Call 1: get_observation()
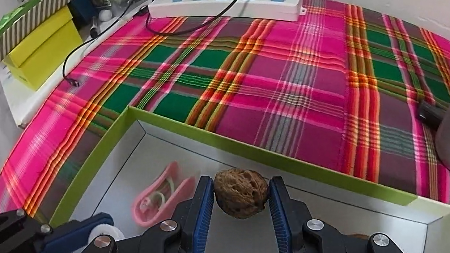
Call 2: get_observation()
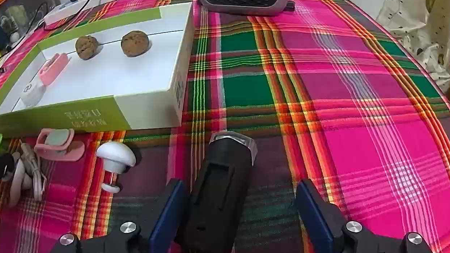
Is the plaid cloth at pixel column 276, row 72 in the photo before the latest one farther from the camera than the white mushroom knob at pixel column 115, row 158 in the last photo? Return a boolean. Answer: true
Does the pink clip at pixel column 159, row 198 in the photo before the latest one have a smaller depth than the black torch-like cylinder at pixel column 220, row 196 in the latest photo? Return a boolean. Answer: false
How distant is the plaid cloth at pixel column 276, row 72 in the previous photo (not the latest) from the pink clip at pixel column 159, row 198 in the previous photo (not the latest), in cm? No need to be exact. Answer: about 15 centimeters
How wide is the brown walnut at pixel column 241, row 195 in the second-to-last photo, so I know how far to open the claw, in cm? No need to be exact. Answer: about 3 centimeters
